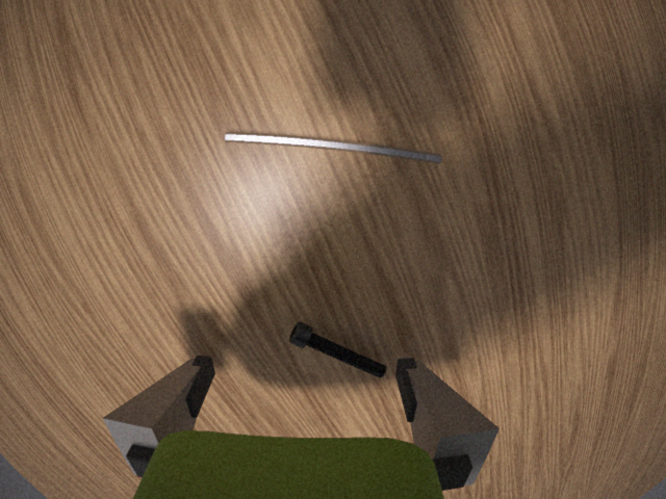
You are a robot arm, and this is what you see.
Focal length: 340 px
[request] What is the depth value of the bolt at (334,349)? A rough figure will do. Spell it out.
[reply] Thirteen centimetres
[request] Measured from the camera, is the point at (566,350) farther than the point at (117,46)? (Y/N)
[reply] Y
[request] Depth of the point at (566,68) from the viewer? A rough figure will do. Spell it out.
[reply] Ten centimetres
